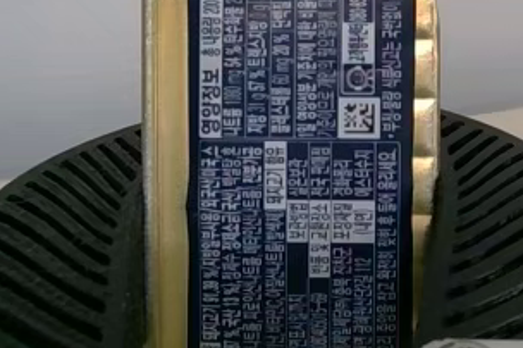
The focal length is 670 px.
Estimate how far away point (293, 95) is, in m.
0.103
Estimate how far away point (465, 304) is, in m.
0.083
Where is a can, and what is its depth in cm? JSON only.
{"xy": [293, 37], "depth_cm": 10.3}
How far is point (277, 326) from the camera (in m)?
0.103
